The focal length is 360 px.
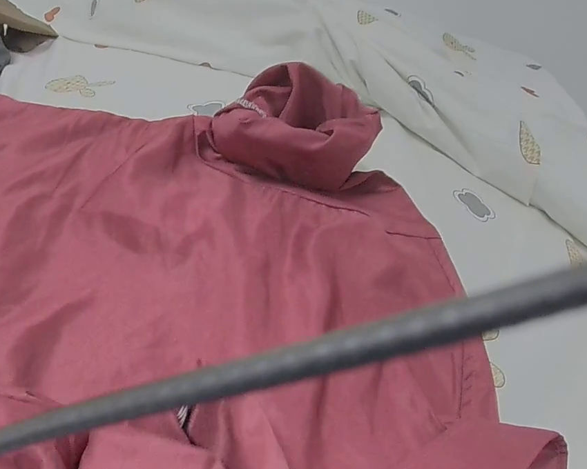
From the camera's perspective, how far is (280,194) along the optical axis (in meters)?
0.266

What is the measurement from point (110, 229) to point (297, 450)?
0.550ft

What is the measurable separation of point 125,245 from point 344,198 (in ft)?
0.560

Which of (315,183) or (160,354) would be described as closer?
(160,354)

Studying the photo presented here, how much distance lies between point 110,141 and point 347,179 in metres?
0.195

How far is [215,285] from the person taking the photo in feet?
0.637

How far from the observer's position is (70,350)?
145 millimetres

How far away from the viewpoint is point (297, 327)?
190mm

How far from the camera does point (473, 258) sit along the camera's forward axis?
30.7 centimetres

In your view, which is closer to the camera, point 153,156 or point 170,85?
point 153,156

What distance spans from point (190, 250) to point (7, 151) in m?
0.186

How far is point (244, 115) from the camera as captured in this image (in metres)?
0.253

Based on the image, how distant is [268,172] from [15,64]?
0.454 m

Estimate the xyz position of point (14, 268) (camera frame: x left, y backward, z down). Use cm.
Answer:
(15.9, -16.5, 1.3)

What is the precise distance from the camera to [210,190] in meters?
0.251

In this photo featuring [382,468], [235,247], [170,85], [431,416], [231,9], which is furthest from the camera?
[231,9]

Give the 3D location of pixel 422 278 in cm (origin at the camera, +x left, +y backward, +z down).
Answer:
(-8.5, -24.3, 2.5)

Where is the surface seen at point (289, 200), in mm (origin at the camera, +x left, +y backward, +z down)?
(2, -263, -24)

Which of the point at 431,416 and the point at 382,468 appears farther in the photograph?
the point at 431,416

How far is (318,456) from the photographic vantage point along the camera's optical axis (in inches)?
5.83

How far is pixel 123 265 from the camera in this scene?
0.627 ft

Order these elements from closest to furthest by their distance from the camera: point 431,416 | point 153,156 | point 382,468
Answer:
point 382,468 → point 431,416 → point 153,156
